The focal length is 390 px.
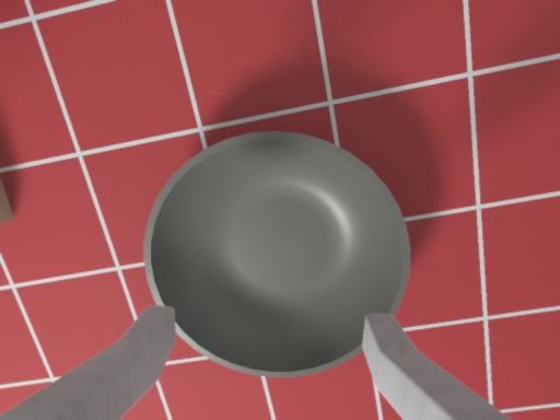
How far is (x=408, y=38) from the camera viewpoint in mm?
161

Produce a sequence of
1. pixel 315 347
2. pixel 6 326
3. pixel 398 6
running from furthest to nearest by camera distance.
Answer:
1. pixel 6 326
2. pixel 315 347
3. pixel 398 6

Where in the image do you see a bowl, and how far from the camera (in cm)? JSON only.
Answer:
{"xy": [276, 253], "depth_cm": 18.6}

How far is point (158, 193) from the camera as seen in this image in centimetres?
18.5

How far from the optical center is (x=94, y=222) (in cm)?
19.1

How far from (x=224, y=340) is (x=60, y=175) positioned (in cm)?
11.0

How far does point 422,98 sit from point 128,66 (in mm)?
127

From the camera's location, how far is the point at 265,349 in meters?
0.186

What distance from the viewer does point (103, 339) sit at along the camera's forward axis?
0.210m

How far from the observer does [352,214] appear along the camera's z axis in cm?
17.5

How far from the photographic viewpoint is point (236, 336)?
187mm

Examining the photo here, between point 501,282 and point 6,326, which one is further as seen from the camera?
point 6,326

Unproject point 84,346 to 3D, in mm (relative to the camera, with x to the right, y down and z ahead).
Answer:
(-106, 74, 212)

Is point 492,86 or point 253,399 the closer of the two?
point 492,86

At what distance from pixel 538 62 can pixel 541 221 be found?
0.070 m

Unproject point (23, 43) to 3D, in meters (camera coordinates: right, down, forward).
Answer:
(-0.111, -0.072, 0.169)

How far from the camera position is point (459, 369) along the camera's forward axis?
0.670 feet
